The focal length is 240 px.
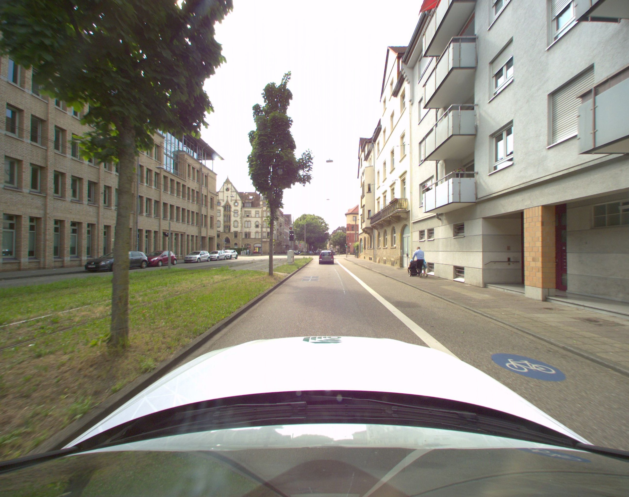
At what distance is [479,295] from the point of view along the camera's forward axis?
7.98 m

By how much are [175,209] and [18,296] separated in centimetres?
2560

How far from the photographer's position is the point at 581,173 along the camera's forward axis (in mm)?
5892

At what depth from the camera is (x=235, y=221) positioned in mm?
78072

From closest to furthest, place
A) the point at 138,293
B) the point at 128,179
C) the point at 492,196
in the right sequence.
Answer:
the point at 128,179
the point at 138,293
the point at 492,196

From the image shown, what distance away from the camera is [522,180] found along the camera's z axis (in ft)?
25.0

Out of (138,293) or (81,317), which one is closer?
(81,317)

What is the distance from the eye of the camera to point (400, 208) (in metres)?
18.3

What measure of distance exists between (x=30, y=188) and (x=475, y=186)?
1043 inches

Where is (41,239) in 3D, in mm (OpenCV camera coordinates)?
(-19324, -496, 16370)

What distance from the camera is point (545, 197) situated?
6.84 m

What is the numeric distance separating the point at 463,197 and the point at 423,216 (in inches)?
213

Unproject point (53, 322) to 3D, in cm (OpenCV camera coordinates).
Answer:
(-548, 155, 486)

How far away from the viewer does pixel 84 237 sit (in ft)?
62.9

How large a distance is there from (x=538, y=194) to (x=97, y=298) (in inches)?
536

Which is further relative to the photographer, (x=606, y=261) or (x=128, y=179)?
(x=606, y=261)

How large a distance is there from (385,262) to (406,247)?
234 inches

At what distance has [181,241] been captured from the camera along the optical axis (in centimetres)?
3261

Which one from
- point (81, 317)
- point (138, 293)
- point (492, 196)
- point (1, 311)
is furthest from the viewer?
point (492, 196)

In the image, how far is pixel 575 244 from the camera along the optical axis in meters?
7.30

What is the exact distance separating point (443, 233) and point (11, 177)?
27416 millimetres

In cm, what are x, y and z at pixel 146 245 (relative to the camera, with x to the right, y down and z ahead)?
(-1936, -14, 2647)

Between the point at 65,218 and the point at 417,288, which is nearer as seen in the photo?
the point at 417,288
